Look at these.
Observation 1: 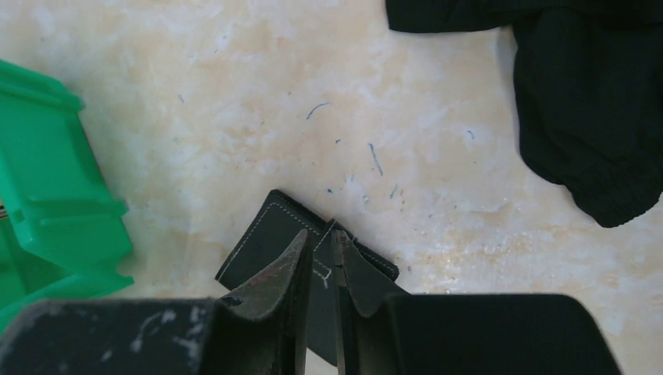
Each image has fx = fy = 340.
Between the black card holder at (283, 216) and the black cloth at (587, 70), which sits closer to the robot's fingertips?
The black card holder
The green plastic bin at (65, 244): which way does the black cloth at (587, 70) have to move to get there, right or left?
Left
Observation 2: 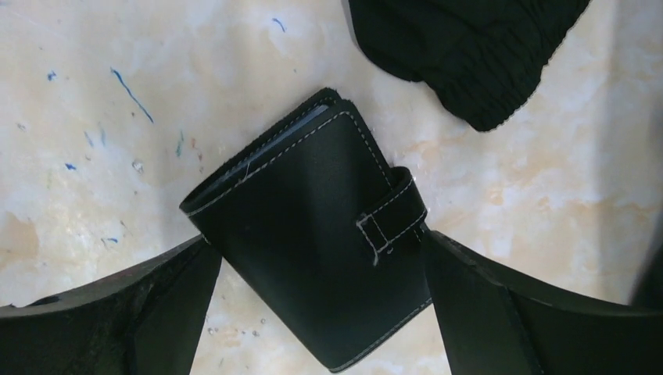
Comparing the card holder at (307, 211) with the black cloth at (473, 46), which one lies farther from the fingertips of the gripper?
The black cloth
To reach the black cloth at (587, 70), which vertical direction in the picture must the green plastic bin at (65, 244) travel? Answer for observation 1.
Up
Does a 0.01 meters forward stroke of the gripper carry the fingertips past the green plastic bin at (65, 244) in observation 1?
No
